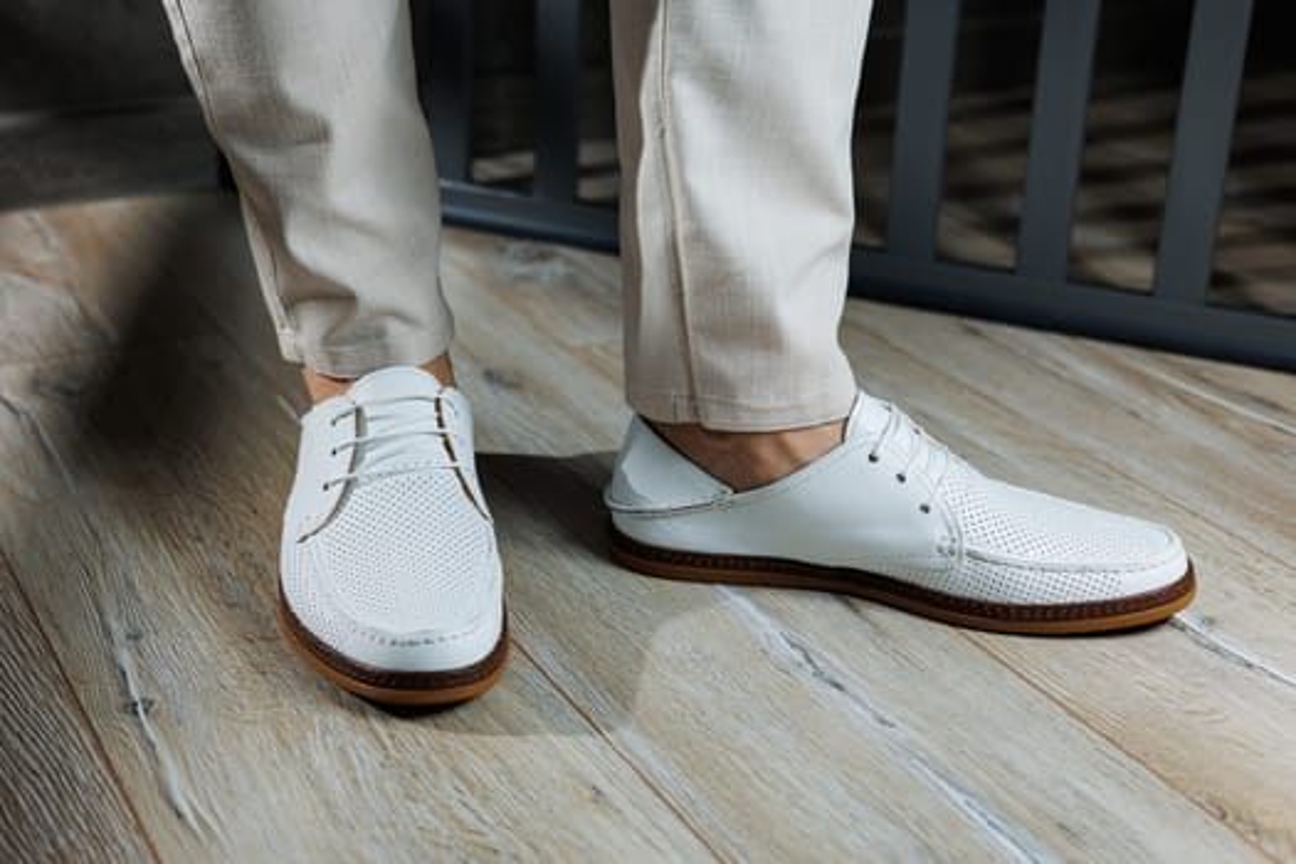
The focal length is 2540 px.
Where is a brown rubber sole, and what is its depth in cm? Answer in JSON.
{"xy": [909, 593], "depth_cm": 129.2}
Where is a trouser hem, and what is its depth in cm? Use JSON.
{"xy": [744, 411], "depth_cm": 125.4}
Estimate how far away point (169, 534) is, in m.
1.37
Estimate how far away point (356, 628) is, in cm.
119.4
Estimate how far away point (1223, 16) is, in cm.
157.7
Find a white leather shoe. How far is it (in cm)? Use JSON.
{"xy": [897, 536], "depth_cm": 127.4}
